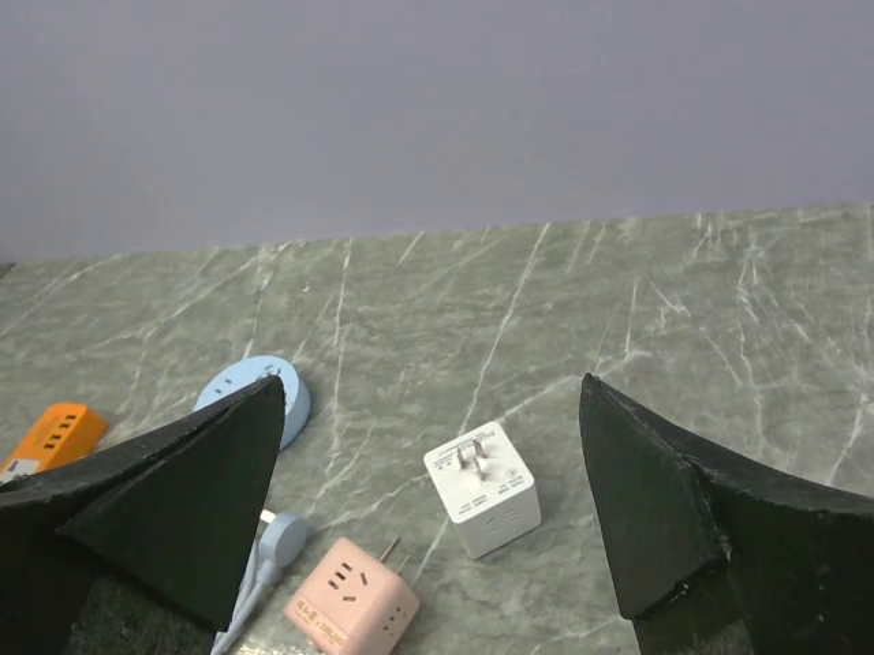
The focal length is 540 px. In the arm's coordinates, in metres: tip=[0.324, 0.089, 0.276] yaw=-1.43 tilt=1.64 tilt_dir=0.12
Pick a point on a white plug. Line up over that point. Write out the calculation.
White plug: at (481, 476)
Where the gripper would land: (527, 640)
Error right in the image ~ -0.016 m
Error up in the image ~ 0.084 m
Image right, in the arm's axes = (cos(yaw), sin(yaw)) = (cos(-1.43), sin(-1.43)) = (0.140, -0.990)
Image up, in the arm's axes = (-sin(yaw), cos(yaw)) = (0.990, 0.140)
Move = error right * image right + error up * image up = -0.016 * (0.140, -0.990) + 0.084 * (0.990, 0.140) = (0.081, 0.028) m
Goal = tip + move = (0.324, 0.089) + (0.081, 0.028) = (0.405, 0.117) m
Distance to move = sqrt(0.081**2 + 0.028**2) = 0.086 m
Already lined up (within 0.02 m)? 0.086 >= 0.02, so no
